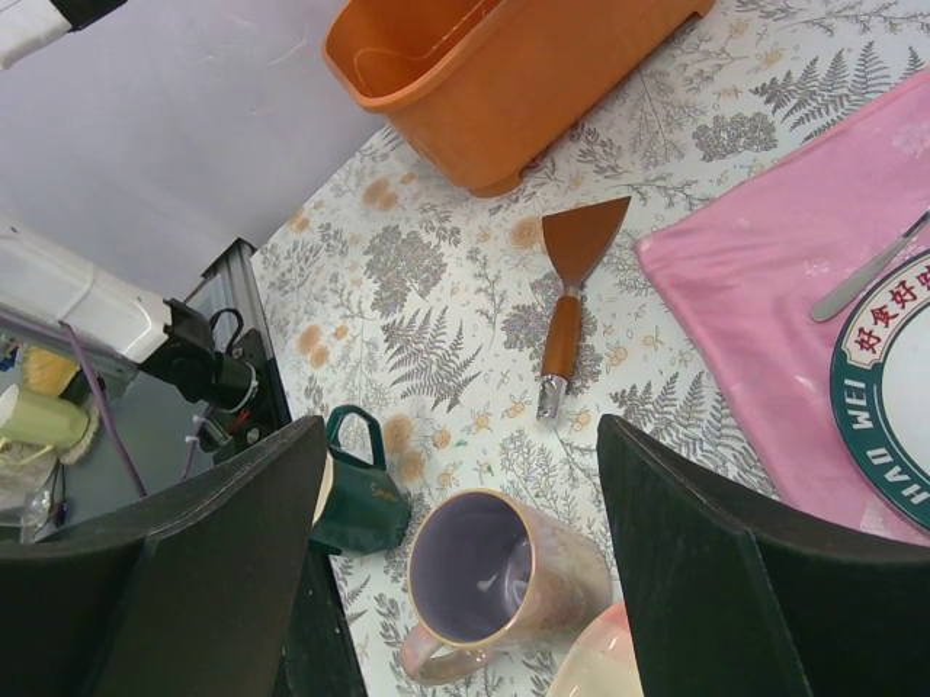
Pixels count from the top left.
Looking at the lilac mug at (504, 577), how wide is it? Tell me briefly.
The span of the lilac mug at (504, 577) from edge to edge is 8.7 cm.
